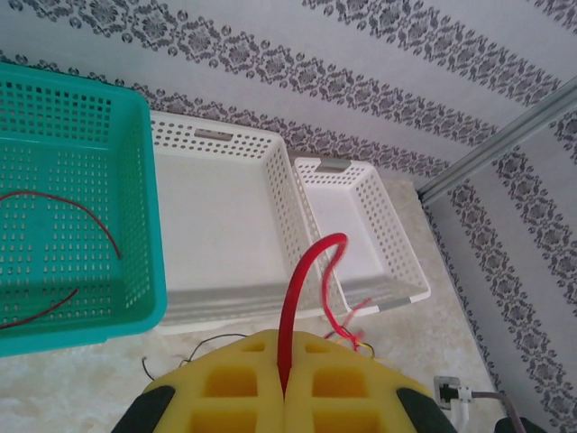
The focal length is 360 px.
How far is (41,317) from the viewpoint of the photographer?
418mm

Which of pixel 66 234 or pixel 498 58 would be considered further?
pixel 498 58

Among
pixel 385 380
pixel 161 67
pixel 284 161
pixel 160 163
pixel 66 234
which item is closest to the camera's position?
pixel 385 380

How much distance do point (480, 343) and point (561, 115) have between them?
1.721 ft

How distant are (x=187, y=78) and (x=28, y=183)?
271mm

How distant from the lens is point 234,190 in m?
0.65

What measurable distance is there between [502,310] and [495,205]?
0.789 feet

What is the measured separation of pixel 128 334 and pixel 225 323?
0.12 meters

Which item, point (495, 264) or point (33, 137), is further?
point (495, 264)

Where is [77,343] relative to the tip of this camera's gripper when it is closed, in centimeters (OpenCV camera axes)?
(-19.9, 8.6, 24.6)

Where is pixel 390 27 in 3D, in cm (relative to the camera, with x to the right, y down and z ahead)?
(16.1, -28.5, 52.2)

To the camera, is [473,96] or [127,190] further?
[473,96]

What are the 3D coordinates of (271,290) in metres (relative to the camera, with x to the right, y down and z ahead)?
(-0.018, 0.116, 0.584)

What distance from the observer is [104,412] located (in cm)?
40.6

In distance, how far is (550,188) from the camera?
726 millimetres

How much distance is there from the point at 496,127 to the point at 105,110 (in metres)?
0.79

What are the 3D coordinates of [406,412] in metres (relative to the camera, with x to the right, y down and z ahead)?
(0.020, 0.031, 0.057)

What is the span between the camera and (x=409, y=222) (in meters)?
0.86

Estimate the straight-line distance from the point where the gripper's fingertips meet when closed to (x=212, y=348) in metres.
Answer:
0.44

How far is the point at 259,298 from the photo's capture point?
568 millimetres

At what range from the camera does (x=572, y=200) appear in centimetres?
69.3

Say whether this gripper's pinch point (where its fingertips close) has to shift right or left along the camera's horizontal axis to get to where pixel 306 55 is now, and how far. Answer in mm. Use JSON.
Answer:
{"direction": "right", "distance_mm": 37}

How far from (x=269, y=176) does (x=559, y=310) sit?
63.3cm

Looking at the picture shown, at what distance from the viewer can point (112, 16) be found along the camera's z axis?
1.438 feet

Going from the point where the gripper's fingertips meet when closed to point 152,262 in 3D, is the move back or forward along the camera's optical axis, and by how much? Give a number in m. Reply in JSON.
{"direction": "forward", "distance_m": 0.316}

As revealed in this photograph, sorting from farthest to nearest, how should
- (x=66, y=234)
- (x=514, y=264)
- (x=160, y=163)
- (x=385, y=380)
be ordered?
(x=514, y=264) → (x=160, y=163) → (x=66, y=234) → (x=385, y=380)

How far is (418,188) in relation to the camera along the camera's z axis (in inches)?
38.45
